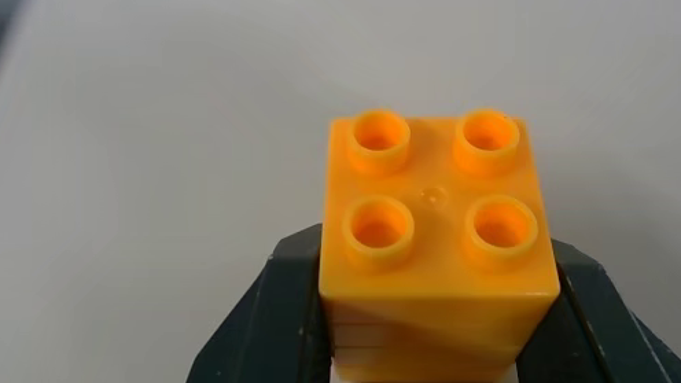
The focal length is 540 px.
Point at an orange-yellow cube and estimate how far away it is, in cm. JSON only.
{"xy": [440, 284], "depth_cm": 7.0}
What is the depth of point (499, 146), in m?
0.084
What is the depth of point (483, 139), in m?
0.084
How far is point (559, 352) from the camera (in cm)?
7.2
